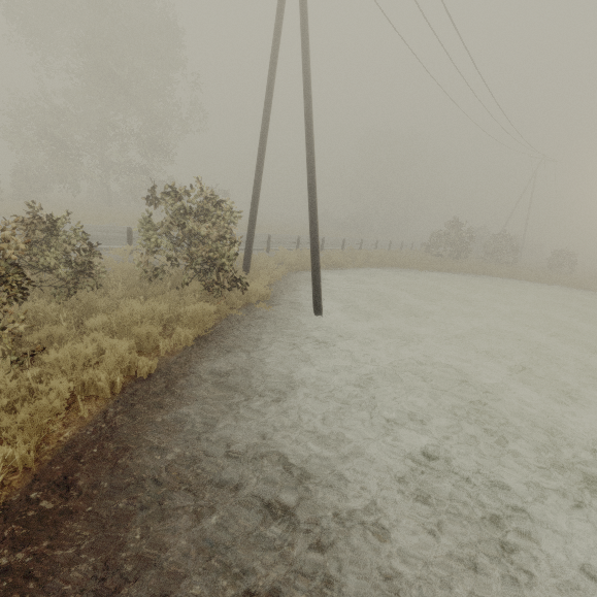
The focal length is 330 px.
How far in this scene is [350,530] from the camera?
10.7 ft

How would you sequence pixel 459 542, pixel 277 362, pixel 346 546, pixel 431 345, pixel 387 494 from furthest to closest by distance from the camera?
1. pixel 431 345
2. pixel 277 362
3. pixel 387 494
4. pixel 459 542
5. pixel 346 546

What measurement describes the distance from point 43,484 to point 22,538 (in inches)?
22.5

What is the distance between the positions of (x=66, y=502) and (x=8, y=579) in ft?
2.21

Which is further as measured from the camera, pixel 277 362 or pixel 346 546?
pixel 277 362

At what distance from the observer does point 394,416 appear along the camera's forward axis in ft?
17.8

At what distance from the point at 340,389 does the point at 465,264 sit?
77.6ft

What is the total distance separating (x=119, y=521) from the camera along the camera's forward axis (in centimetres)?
294

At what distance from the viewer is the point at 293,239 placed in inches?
1025

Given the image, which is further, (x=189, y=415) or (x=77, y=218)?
(x=77, y=218)

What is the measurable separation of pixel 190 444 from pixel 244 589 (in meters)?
1.76

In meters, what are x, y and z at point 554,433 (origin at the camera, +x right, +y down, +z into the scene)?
(4.47, 2.37, 5.76)

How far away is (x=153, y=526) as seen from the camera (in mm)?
2948

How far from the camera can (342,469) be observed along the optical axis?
406 cm

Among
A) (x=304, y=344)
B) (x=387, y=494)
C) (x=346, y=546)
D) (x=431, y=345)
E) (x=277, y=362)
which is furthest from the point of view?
(x=431, y=345)

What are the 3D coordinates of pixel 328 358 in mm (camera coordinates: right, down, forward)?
(652, 1313, 7148)

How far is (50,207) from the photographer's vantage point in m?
22.8

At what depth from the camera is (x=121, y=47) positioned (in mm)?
24661

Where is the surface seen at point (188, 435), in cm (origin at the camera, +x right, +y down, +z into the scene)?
(-141, 176, 415)

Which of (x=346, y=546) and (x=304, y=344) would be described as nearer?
(x=346, y=546)

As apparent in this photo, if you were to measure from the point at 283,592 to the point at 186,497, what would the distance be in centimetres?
128

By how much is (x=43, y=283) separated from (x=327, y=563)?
743 centimetres

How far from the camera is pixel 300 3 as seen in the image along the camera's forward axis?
30.2 feet
